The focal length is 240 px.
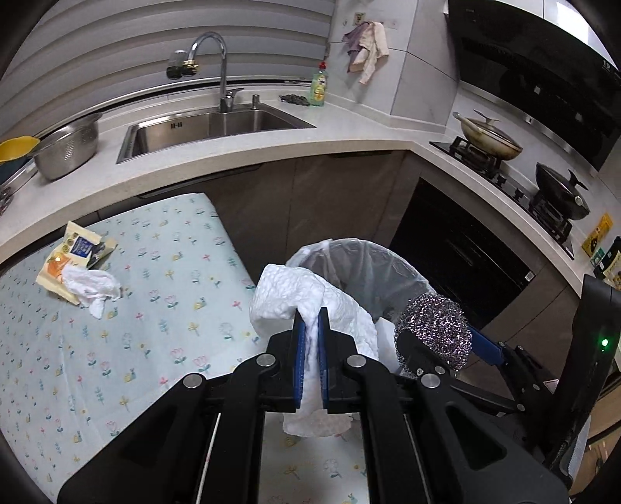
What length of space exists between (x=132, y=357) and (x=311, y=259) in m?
0.288

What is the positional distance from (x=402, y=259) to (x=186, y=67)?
73.2cm

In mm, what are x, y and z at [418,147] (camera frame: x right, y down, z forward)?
(406, -395, 776)

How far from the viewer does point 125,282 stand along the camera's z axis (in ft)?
0.898

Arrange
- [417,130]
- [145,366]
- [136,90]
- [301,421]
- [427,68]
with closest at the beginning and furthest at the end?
[301,421] → [145,366] → [136,90] → [427,68] → [417,130]

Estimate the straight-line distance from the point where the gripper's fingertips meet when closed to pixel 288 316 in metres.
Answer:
0.015

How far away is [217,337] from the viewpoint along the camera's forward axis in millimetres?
251

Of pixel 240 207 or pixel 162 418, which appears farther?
pixel 240 207

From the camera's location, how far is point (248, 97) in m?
0.858

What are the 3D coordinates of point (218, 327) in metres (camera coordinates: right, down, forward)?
(-0.110, 0.091, 0.259)

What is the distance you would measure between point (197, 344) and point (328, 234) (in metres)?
0.734

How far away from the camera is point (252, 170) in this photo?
525 millimetres

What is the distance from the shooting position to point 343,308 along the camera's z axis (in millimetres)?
136

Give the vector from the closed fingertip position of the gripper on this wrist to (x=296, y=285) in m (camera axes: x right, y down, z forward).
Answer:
(-0.008, -0.016, 0.001)

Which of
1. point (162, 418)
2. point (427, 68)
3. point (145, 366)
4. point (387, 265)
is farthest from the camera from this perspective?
point (427, 68)

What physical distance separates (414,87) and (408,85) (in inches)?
1.76

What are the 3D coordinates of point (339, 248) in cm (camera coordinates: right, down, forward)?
(4.6, -0.6, 39.3)

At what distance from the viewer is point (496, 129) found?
67.6cm

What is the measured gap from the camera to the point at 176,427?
0.043 metres

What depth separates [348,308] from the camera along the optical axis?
0.460ft

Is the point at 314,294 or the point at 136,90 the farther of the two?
the point at 136,90

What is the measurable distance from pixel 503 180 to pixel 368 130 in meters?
0.551

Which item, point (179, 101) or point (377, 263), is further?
point (179, 101)

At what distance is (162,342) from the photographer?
230 mm

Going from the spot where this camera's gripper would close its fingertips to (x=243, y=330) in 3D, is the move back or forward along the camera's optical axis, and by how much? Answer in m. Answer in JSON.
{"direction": "forward", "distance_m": 0.133}

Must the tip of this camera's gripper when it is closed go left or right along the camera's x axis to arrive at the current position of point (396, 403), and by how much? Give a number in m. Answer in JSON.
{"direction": "right", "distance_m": 0.024}

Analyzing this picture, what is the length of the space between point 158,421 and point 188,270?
297mm
